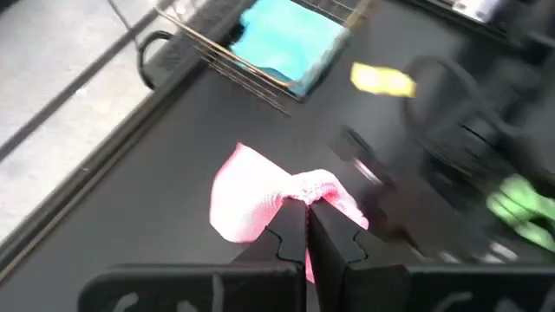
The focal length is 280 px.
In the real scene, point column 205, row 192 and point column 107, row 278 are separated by 0.37 m, point to point.
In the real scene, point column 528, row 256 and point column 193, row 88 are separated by 0.51 m, point to point.
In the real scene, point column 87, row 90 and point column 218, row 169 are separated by 1.46 m, point to point.
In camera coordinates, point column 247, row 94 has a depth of 0.44 m.
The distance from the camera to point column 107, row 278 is 0.03 m.
